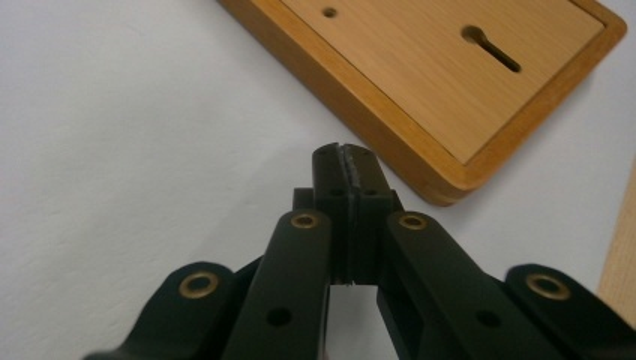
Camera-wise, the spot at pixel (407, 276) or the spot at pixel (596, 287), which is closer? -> spot at pixel (407, 276)
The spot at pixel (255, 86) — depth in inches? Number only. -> 5.5
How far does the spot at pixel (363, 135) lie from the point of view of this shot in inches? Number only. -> 5.1
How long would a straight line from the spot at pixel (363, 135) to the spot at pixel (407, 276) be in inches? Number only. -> 3.0
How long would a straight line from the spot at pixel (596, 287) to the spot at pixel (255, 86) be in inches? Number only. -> 6.0
